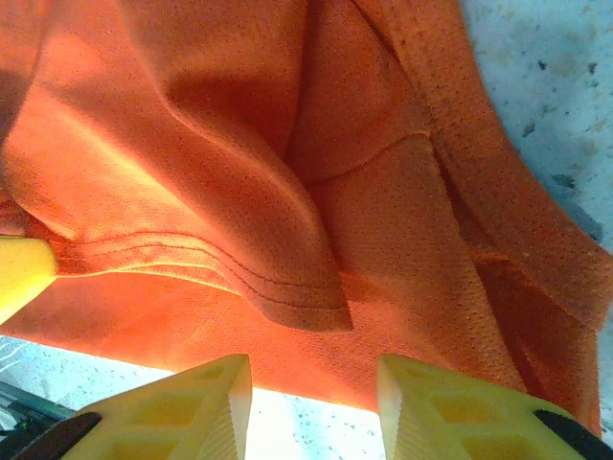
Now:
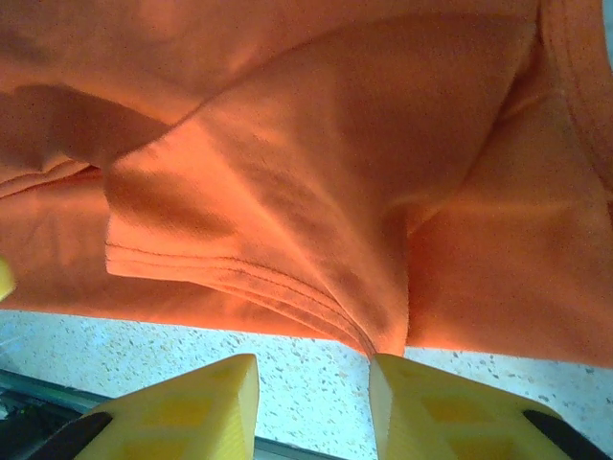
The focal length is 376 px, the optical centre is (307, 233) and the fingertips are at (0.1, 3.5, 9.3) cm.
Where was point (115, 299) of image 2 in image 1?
[65, 332]
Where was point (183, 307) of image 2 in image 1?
[119, 345]
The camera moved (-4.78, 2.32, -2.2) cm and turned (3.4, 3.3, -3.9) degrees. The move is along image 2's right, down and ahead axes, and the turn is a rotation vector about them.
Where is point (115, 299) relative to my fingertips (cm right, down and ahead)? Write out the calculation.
Same point in image 1: (65, 332)
Lens distortion: small
Corrected for the turn = (65, 332) rotated by (-3.4, -3.3, 3.9) degrees = (21, 342)
Disparity in x = 21 - 115 = -94 px
Pixels from centre = 21 - 307 = -286 px
Depth = (focal length × move right - pixels from centre × move ahead) / disparity = (376 × (-4.78) - (-286) × (-2.2)) / (-94) = (-1797.28 - 629.2) / (-94) = -2426.48 / (-94) = 25.8 cm
Right of the camera ≈ -13.3 cm
Down from the camera ≈ 4.6 cm
From the fingertips = (right, down, depth) - fingertips = (-13.3, 4.6, 25.8) - (0.1, 3.5, 9.3) = (-13.4, 1.1, 16.5) cm
Between the fingers? no
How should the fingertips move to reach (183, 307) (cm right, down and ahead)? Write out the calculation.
Same point in image 1: (119, 345)
Lens distortion: small
Corrected for the turn = (119, 345) rotated by (-3.4, -3.3, 3.9) degrees = (79, 359)
Disparity in x = 79 - 183 = -104 px
Pixels from centre = 79 - 307 = -228 px
Depth = (focal length × move right - pixels from centre × move ahead) / disparity = (376 × (-4.78) - (-228) × (-2.2)) / (-104) = (-1797.28 - 501.6) / (-104) = -2298.88 / (-104) = 22.1 cm
Right of the camera = (x - centre x) × depth / focal length = (183 - 307) × 22.1 / 376 = -7.3 cm
Down from the camera = (y - centre y) × depth / focal length = (307 - 233) × 22.1 / 376 = 4.3 cm
From the fingertips = (right, down, depth) - fingertips = (-7.3, 4.3, 22.1) - (0.1, 3.5, 9.3) = (-7.4, 0.8, 12.8) cm
Between the fingers? no
